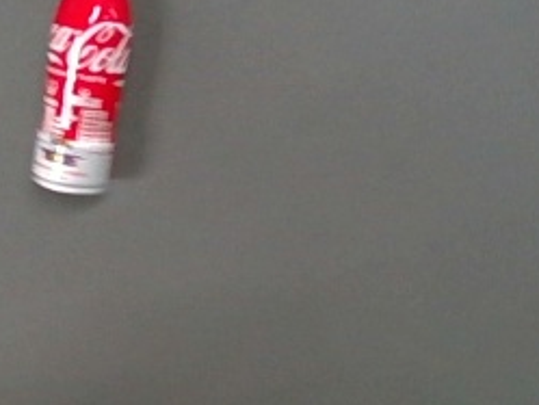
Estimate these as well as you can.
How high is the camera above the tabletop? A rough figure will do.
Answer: 23 inches
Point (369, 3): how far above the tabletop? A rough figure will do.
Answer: 0 inches
